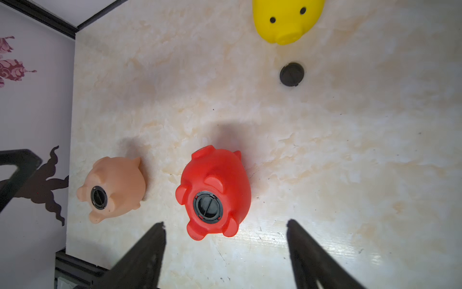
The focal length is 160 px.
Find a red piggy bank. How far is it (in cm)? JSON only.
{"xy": [214, 189], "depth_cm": 20.5}
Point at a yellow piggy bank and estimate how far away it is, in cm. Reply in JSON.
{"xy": [283, 19], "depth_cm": 21.3}
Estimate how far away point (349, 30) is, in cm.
24.6
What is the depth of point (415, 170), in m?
0.206
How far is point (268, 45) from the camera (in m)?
0.295
